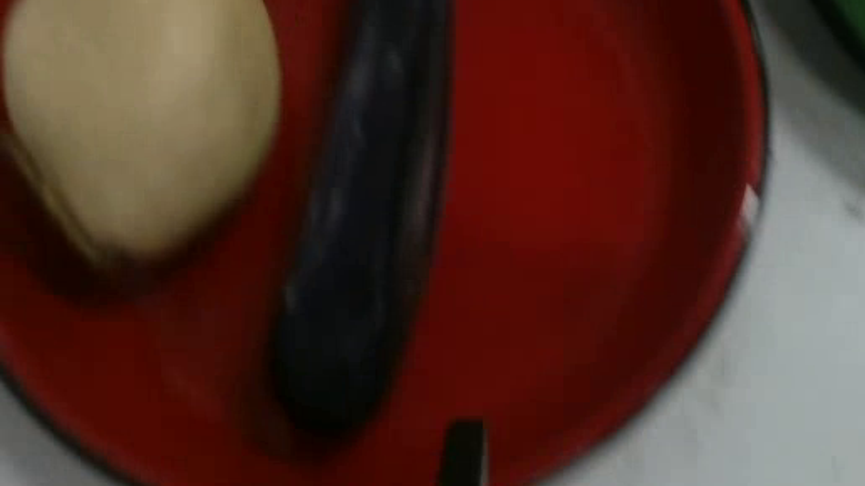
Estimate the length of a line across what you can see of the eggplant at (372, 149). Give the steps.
Physical size ≈ 3.7 cm
Edge pixels: (323, 139), (444, 166)
Size in the image = √((444 - 323)² + (166 - 139)²) = 124 px
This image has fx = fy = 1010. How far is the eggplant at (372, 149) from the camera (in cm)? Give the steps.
Distance from the camera = focal length · physical size / size in the image = 1010 · 3.7 / 124 = 30.1 cm
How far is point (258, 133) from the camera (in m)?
0.300
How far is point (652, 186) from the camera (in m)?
0.323
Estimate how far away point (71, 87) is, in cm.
27.4
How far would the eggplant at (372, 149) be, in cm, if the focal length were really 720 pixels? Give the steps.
Distance from the camera = focal length · physical size / size in the image = 720 · 3.7 / 124 = 21.5 cm
